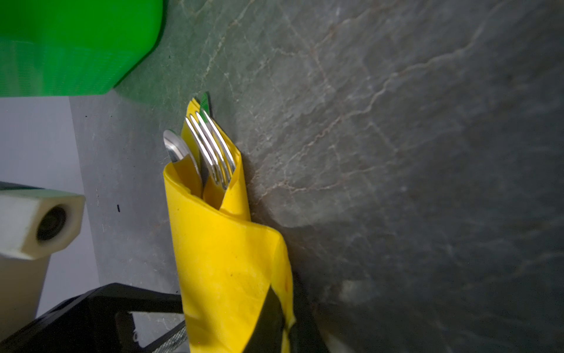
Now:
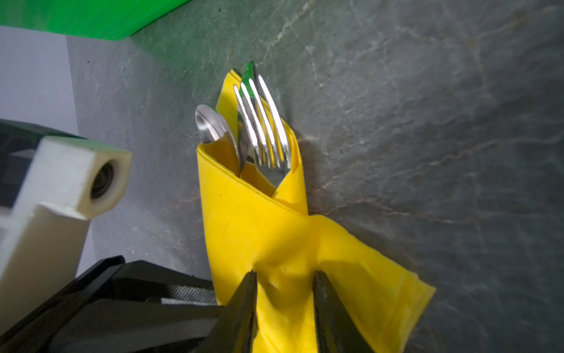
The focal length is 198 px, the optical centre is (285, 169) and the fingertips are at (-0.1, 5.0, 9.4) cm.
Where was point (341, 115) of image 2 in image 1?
[252, 120]
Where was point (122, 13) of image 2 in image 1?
[98, 73]
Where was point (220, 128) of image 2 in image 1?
[183, 150]
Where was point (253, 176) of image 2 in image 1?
[211, 192]
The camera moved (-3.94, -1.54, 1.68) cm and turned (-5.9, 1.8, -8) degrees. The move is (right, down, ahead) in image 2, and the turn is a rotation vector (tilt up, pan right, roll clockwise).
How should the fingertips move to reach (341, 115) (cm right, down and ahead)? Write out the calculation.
Match in image 1: (252, 120)
Lens distortion: small
Without the rotation = (252, 120) rotated by (5.9, -1.8, 8) degrees = (253, 93)
Parallax in x = 253 − 341 = -88 px
Pixels from centre = 253 − 285 = -32 px
Depth = (focal length × move right − pixels from centre × move ahead) / parallax = (198 × (-3.94) − (-32) × 1.68) / (-88) = (-780.12 − (-53.76)) / (-88) = -726.36 / (-88) = 8.3 cm
Right of the camera ≈ 2.3 cm
Down from the camera ≈ -2.1 cm
From the fingertips = (right, down, depth) − fingertips = (2.3, -2.1, 8.3) − (-0.1, 5.0, 9.4) = (2.4, -7.1, -1.1) cm
Would closing now pinch that exact spot? no
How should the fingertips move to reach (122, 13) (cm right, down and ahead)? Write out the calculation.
Match in image 1: (98, 73)
Lens distortion: small
Without the rotation = (98, 73) rotated by (5.9, -1.8, 8) degrees = (91, 14)
Parallax in x = 91 − 122 = -31 px
Pixels from centre = 91 − 285 = -194 px
Depth = (focal length × move right − pixels from centre × move ahead) / parallax = (198 × (-3.94) − (-194) × 1.68) / (-31) = (-780.12 − (-325.92)) / (-31) = -454.2 / (-31) = 14.7 cm
Right of the camera ≈ -12.2 cm
Down from the camera ≈ -10.9 cm
From the fingertips = (right, down, depth) − fingertips = (-12.2, -10.9, 14.7) − (-0.1, 5.0, 9.4) = (-12.1, -15.9, 5.3) cm
Would closing now pinch that exact spot? no
